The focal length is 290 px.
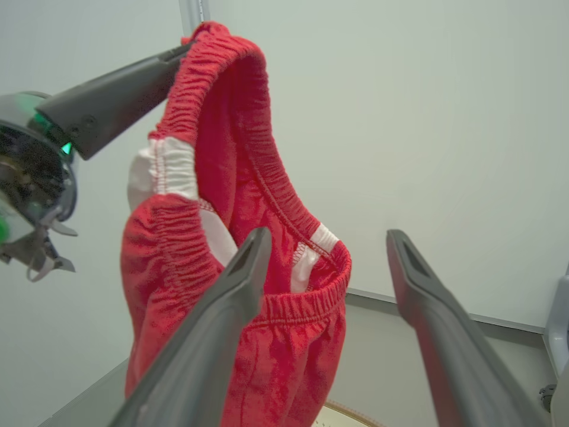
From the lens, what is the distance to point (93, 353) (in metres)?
0.658

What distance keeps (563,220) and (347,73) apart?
0.600 meters

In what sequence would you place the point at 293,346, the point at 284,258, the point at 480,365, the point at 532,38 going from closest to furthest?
1. the point at 480,365
2. the point at 293,346
3. the point at 284,258
4. the point at 532,38

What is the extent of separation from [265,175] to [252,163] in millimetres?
10

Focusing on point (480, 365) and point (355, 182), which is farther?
point (355, 182)

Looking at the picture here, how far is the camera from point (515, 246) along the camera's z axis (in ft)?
2.040

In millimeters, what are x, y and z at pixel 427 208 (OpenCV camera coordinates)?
(362, -12, 702)

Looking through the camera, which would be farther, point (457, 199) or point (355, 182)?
point (355, 182)

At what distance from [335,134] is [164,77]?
651 millimetres

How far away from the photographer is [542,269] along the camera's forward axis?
60.6 centimetres

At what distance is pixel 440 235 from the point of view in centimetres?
70.4

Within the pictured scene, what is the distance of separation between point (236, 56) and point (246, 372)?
15.4 centimetres

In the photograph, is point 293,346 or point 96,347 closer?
point 293,346

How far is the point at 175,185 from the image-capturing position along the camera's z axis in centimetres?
12.0

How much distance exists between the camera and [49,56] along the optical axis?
0.557 metres

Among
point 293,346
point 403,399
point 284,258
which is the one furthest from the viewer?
point 403,399

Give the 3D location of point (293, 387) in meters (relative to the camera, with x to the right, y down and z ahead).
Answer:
(0.005, 0.098, 0.162)

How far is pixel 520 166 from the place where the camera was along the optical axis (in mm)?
573

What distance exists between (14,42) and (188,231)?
64.8cm

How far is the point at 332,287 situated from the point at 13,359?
66.7 centimetres

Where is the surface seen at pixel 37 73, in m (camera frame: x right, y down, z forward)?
(-0.442, -0.251, 0.547)

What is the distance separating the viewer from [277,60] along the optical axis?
781mm

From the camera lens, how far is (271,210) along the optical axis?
0.624 ft
